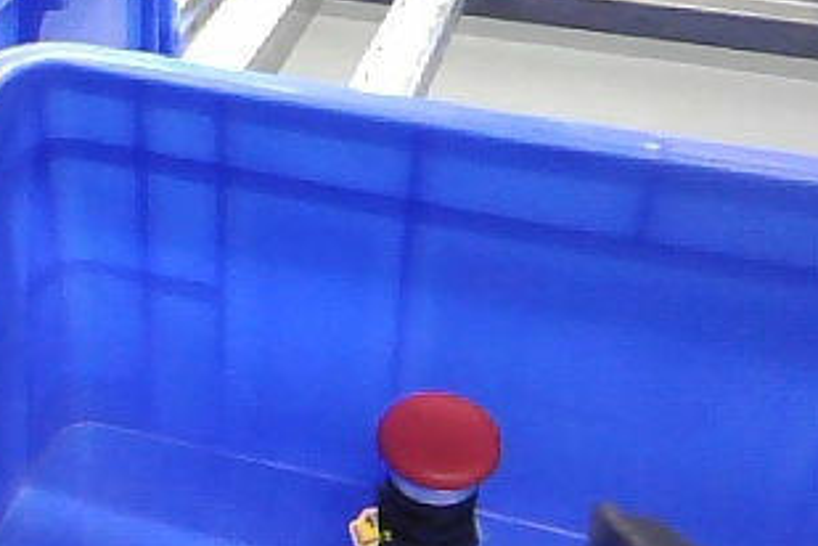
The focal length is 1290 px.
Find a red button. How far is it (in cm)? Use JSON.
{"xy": [440, 443], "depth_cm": 38.8}
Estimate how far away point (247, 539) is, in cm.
45.6
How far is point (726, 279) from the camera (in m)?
0.380
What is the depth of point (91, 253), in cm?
45.4
